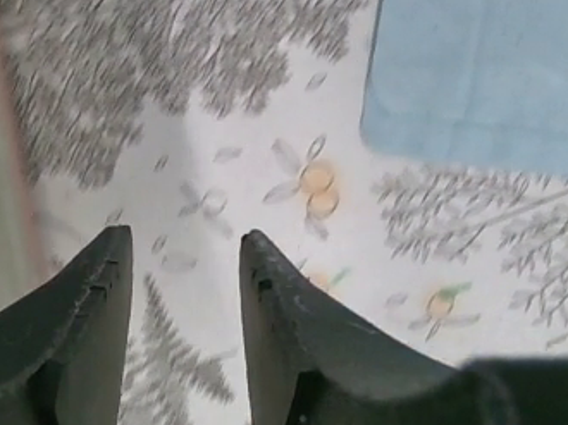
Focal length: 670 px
In this image, the light blue cloth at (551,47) sits on the gripper's right.
The along-axis distance from the fingertips to the light blue cloth works out to 0.072 metres.
